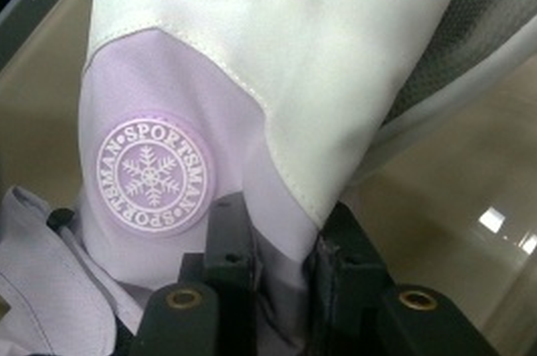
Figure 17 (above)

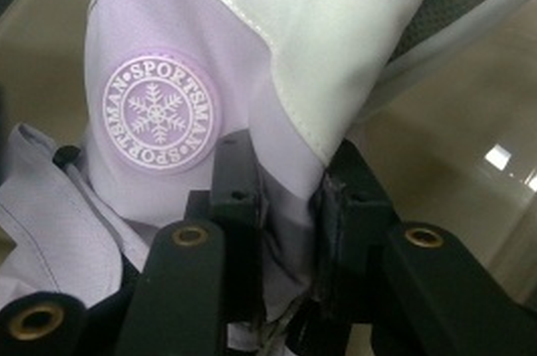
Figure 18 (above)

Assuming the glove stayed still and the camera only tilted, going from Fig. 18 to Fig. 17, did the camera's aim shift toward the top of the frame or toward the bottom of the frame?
toward the top of the frame
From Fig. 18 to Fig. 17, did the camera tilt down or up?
up
